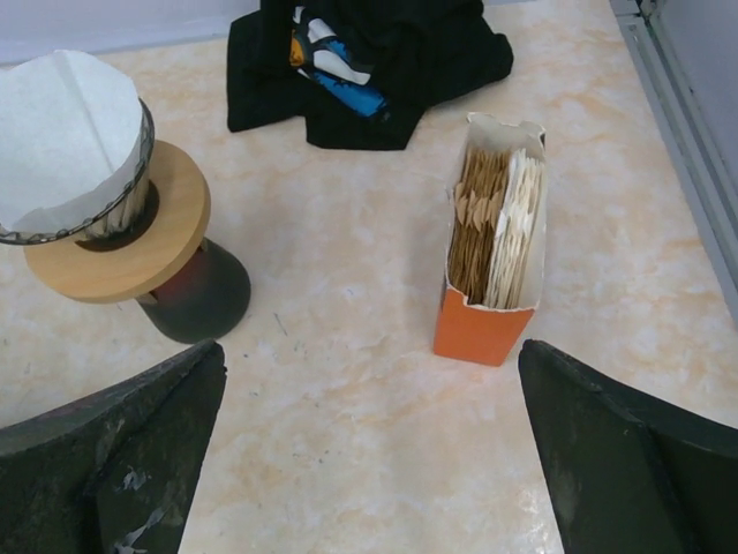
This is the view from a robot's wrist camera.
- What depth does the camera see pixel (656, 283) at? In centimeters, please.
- I'd say 41.0 cm.
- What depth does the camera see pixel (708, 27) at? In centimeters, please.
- I'd say 50.7 cm.
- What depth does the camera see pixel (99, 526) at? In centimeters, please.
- I'd say 8.4 cm.
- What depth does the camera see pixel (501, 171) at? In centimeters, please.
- I'd say 33.6 cm.
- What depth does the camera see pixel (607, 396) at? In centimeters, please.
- I'd say 9.6 cm.
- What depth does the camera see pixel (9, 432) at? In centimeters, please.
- I'd say 8.5 cm.
